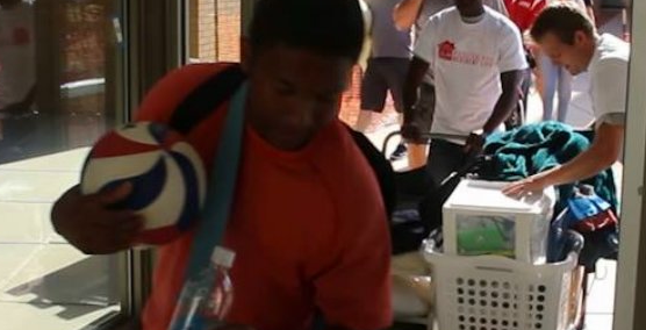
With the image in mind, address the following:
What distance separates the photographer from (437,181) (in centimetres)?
591

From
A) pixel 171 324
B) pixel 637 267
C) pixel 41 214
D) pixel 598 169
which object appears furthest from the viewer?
pixel 41 214

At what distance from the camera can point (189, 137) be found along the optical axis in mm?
2150

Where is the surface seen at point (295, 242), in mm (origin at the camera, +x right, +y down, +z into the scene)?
(-46, 130, 2018)

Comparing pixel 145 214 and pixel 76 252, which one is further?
pixel 76 252

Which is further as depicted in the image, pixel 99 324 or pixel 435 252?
pixel 99 324

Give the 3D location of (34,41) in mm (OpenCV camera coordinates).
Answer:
(-1220, -522, 5102)

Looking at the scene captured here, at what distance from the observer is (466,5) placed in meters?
6.39

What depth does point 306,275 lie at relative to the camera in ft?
6.72

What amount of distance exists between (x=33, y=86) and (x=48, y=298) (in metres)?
0.96

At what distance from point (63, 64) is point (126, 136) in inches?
134

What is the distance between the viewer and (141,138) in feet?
6.71

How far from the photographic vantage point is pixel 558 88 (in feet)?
30.1

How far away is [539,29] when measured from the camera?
467cm

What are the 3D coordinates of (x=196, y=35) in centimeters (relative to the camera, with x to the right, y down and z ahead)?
(-63, -65, 601)

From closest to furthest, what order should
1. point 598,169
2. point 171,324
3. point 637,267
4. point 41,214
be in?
point 171,324 → point 637,267 → point 598,169 → point 41,214

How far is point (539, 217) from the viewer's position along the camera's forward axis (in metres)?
4.41

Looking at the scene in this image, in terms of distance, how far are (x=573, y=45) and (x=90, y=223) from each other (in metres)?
2.97

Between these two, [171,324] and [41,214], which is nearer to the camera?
[171,324]

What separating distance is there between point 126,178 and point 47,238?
3437 mm

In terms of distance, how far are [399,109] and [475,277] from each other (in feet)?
12.3

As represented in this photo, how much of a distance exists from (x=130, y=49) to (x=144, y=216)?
150 inches

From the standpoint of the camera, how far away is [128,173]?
6.58 feet
